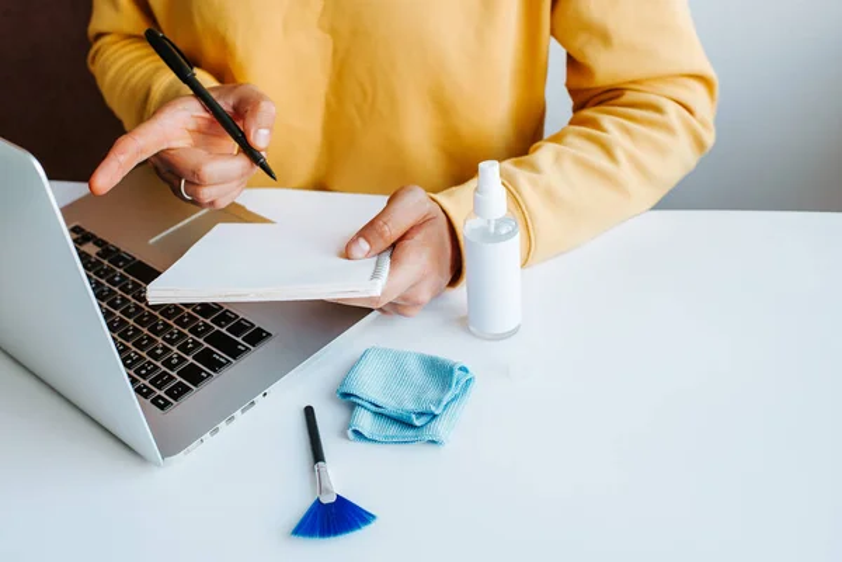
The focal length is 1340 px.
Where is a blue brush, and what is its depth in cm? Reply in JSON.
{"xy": [327, 499], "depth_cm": 87.3}
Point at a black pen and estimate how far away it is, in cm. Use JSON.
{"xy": [204, 94], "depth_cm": 107.2}
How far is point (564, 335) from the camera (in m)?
0.994
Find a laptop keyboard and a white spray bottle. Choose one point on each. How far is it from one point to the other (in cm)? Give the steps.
Laptop keyboard: at (162, 329), depth ≈ 101.1 cm
White spray bottle: at (493, 260), depth ≈ 96.8 cm
Gap in the image plane ≈ 25.3 cm
Depth gap = 101.1 - 96.8 = 4.3 cm
Total distance = sqrt(gap in the image plane^2 + depth gap^2) = sqrt(25.3^2 + 4.3^2) = 25.7 cm
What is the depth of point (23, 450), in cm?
94.5
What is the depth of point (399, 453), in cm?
90.8
